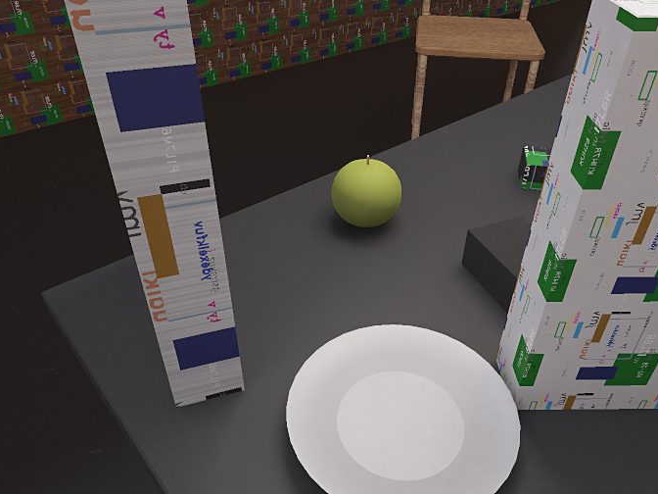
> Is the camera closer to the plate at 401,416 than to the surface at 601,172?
No
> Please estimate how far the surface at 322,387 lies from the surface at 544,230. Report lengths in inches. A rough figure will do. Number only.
8
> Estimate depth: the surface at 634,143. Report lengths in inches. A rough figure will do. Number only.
11
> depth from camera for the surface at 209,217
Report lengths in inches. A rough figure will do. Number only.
13
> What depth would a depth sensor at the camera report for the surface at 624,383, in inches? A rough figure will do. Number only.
16
